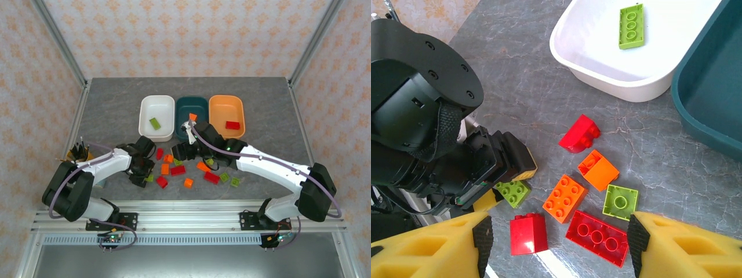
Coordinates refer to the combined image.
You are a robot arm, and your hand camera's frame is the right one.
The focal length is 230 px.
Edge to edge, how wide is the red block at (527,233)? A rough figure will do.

43 millimetres.

